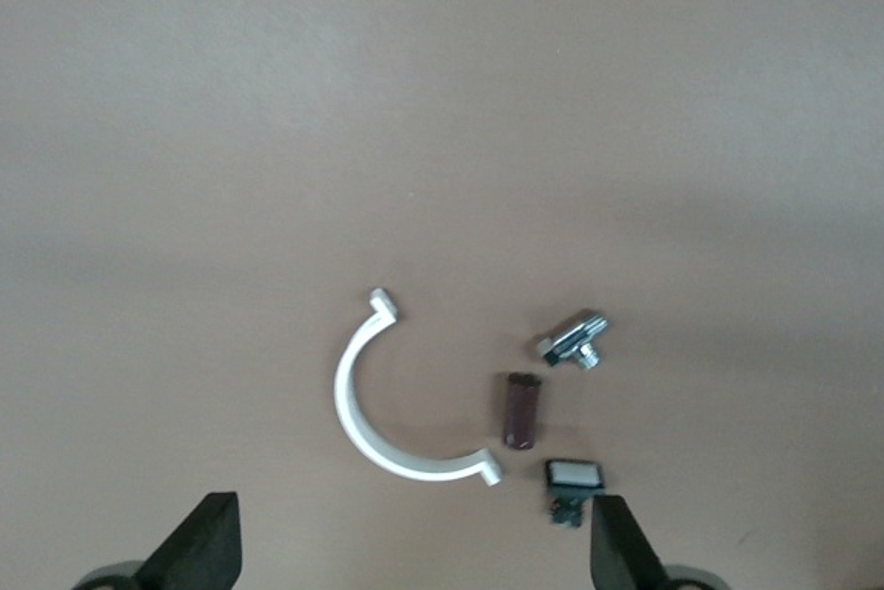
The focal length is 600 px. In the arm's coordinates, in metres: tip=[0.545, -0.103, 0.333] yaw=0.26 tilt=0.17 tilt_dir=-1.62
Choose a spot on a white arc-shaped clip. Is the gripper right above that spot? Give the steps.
White arc-shaped clip: pixel (422, 469)
Going straight down, the gripper lands at: (462, 273)
Gap right in the picture ≈ -0.038 m
Gap up in the picture ≈ -0.176 m
Picture right, in the arm's axes = (cos(yaw), sin(yaw)) = (cos(0.26), sin(0.26)) = (0.966, 0.257)
Picture up, in the arm's axes = (-sin(yaw), cos(yaw)) = (-0.257, 0.966)
Move = gap right × picture right + gap up × picture up = -0.038 × (0.966, 0.257) + (-0.176) × (-0.257, 0.966) = (0.009, -0.180) m
Goal = tip + move = (0.545, -0.103) + (0.009, -0.180) = (0.554, -0.283) m
Length of the move = √(0.009² + (-0.180)²) = 0.180 m
Lined up (within 0.02 m)? 0.180 ≥ 0.02, so no
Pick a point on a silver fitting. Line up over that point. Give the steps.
Silver fitting: pixel (569, 342)
Going straight down, the gripper lands at: (462, 273)
Gap right in the picture ≈ 0.088 m
Gap up in the picture ≈ -0.055 m
Picture right, in the arm's axes = (cos(yaw), sin(yaw)) = (cos(0.26), sin(0.26)) = (0.966, 0.257)
Picture up, in the arm's axes = (-sin(yaw), cos(yaw)) = (-0.257, 0.966)
Move = gap right × picture right + gap up × picture up = 0.088 × (0.966, 0.257) + (-0.055) × (-0.257, 0.966) = (0.099, -0.031) m
Goal = tip + move = (0.545, -0.103) + (0.099, -0.031) = (0.644, -0.134) m
Length of the move = √(0.099² + (-0.031)²) = 0.104 m
Already lined up (within 0.02 m)? 0.104 ≥ 0.02, so no
